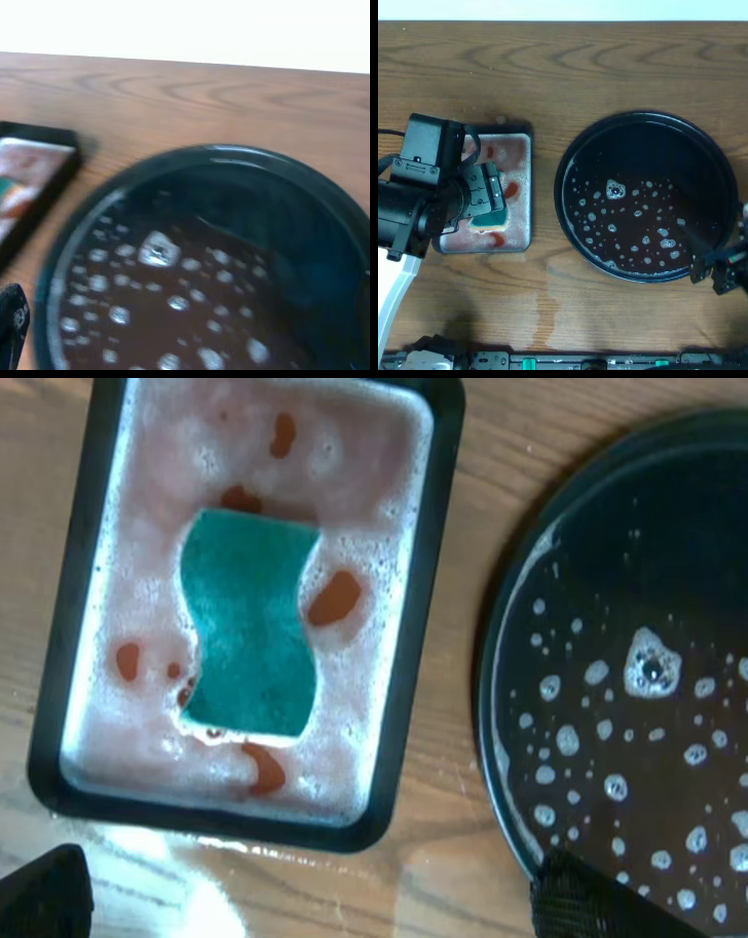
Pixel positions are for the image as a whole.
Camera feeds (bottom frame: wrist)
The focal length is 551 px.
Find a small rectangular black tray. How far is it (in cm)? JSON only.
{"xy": [73, 716], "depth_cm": 29.3}
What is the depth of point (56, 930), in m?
0.084
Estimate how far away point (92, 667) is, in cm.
29.5
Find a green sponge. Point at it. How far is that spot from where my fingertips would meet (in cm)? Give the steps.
Where the fingertips would meet: at (308, 876), depth: about 9.5 cm
Green sponge: at (254, 623), depth: about 28.9 cm
Forward = object depth - fingertip depth = 28.9 - 9.5 = 19.4 cm
Right of the fingertips: about -3.0 cm
Down from the fingertips: about -6.5 cm
Total distance = sqrt(forward^2 + right^2 + down^2) = sqrt(19.4^2 + (-3.0)^2 + (-6.5)^2) = 20.7 cm
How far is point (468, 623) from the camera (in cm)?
33.4
